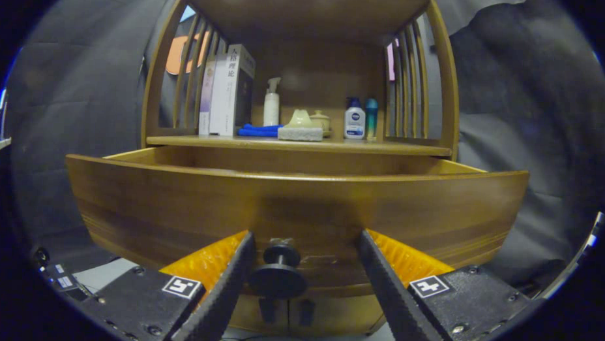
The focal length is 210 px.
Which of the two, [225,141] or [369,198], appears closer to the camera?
[369,198]

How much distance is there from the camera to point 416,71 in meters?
0.39

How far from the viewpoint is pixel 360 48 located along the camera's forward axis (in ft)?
1.84

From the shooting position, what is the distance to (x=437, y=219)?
15.3cm

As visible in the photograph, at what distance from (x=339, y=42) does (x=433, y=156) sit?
1.709 feet

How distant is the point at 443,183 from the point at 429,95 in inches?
35.39

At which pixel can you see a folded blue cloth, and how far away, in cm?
[257,131], 47.9 cm

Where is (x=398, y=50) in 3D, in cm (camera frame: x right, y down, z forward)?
(26.8, -37.9, 45.0)

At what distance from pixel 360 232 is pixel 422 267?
0.07m

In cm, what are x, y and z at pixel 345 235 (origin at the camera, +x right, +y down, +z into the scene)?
(3.3, 5.8, 15.3)

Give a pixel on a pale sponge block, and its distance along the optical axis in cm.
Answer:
(300, 133), 31.8 cm

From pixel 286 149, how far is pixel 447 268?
0.25 meters

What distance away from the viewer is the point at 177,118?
1.267ft

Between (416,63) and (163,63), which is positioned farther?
(416,63)

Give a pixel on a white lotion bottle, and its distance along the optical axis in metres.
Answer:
(354, 118), 0.581 metres

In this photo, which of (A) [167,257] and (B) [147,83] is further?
(B) [147,83]

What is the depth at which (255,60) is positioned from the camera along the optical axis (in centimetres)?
57.7

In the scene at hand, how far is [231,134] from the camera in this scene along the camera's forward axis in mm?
472

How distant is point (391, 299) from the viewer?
7.4 centimetres

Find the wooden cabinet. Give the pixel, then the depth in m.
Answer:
(304, 12), 0.380 m

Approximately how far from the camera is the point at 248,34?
0.51 metres

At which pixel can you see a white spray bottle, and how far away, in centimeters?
(272, 102), 56.1 centimeters

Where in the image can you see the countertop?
(408, 146)
